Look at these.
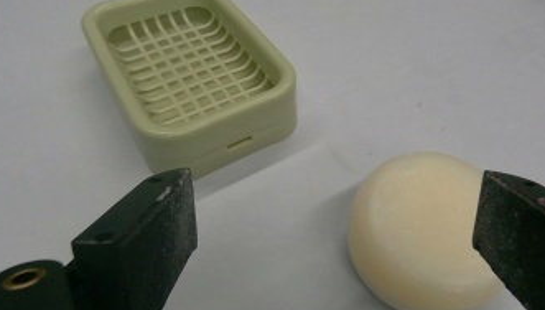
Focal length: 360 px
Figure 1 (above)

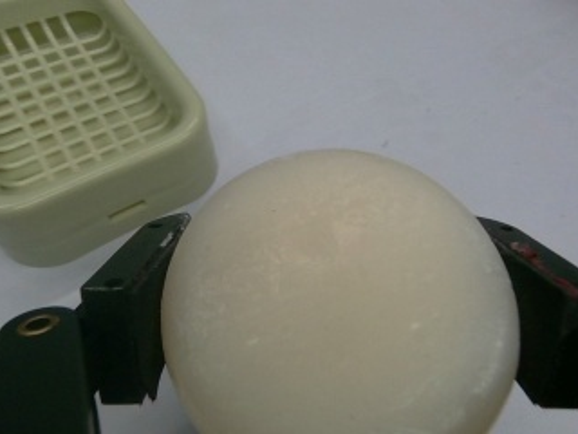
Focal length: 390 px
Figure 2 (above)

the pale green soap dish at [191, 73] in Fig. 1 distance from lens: 21 centimeters.
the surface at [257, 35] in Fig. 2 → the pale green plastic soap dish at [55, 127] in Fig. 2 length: 12 centimeters.
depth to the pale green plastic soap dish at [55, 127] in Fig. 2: 15 centimeters.
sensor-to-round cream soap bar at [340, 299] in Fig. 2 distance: 6 centimeters.
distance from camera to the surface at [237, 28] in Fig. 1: 21 centimeters.
